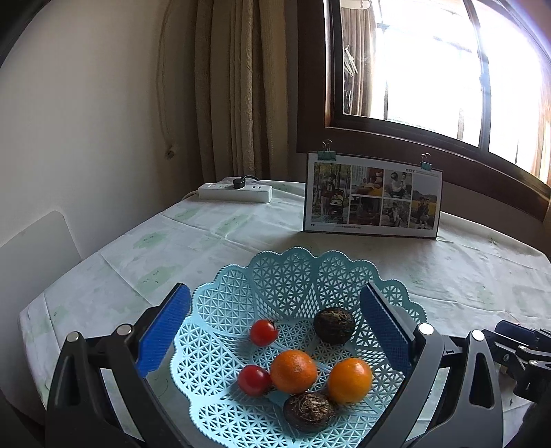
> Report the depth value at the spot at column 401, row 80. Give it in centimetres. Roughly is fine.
67 centimetres.
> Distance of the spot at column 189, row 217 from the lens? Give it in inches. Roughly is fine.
17 inches.
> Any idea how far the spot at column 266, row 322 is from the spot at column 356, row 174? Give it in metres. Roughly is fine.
0.29 metres.
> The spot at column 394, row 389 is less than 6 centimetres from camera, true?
No.
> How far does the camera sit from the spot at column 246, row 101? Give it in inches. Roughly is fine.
25 inches.
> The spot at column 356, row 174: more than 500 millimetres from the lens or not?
No.
